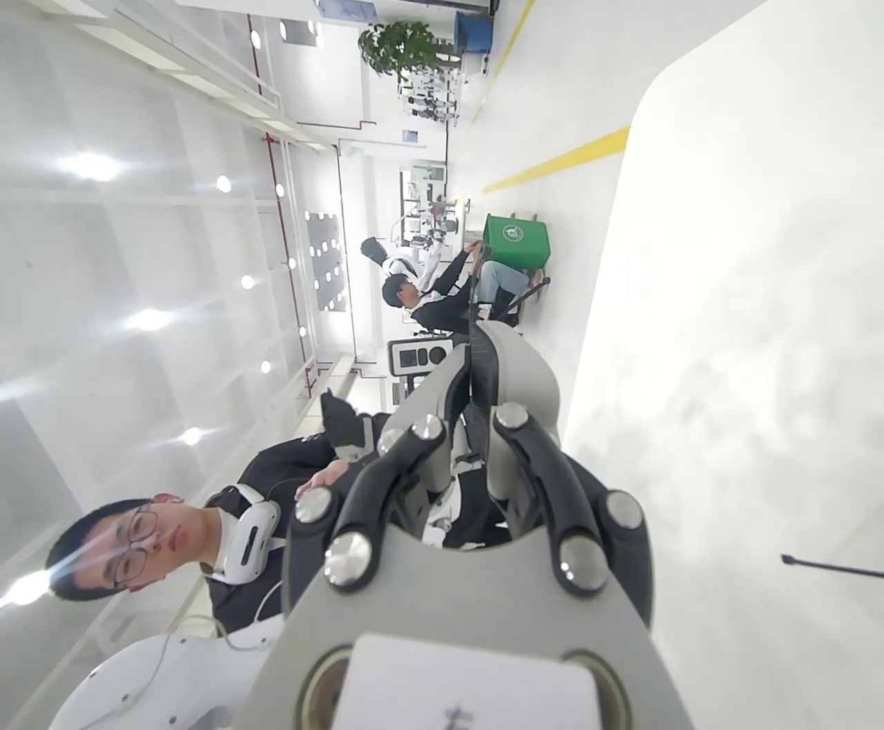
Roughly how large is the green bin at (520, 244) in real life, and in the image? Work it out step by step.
Physical size ≈ 48.9 cm
Edge pixels: (483, 239), (549, 248)
Apparent size = √((549 - 483)² + (248 - 239)²) = 67 px
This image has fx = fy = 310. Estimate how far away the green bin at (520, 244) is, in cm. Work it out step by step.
Depth = focal length · physical size / apparent size = 310 · 48.9 / 67 = 226.3 cm
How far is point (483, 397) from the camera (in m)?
0.110
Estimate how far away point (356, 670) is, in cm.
4.3
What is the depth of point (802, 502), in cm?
19.0
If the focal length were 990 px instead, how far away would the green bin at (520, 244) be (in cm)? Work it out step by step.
Depth = focal length · physical size / apparent size = 990 · 48.9 / 67 = 722.6 cm
